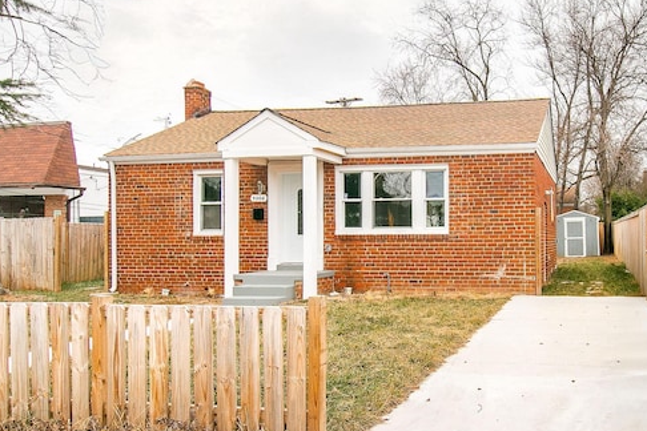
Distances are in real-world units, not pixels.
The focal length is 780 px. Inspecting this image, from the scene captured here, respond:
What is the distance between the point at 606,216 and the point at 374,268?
2214 centimetres

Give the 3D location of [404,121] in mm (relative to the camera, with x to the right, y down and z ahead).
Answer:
(1983, -2314, 19230)

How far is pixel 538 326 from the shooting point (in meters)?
11.6

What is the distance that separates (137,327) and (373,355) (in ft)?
12.3

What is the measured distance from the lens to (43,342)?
19.4 feet

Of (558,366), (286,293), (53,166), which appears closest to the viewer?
(558,366)

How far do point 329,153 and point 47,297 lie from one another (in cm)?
700

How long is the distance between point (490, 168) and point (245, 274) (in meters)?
5.63

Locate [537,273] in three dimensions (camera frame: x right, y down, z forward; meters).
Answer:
(4.44, 1.21, 16.26)

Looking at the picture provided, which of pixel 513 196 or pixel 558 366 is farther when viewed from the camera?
pixel 513 196

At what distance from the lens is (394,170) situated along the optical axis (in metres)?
17.1

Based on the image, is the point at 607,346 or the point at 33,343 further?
the point at 607,346

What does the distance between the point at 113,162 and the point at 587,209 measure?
3961cm

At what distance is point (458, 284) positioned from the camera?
16.6 metres

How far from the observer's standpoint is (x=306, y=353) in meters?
5.52

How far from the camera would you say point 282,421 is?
5.53 meters

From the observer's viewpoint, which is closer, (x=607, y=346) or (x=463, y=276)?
(x=607, y=346)

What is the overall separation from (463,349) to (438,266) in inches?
279

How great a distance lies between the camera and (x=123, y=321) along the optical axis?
5.80 metres

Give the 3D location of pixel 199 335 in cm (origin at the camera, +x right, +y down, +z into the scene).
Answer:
(-90, 88, 560)

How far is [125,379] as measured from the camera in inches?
245

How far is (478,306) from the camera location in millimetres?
14277

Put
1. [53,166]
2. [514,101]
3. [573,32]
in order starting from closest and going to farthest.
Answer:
1. [514,101]
2. [53,166]
3. [573,32]
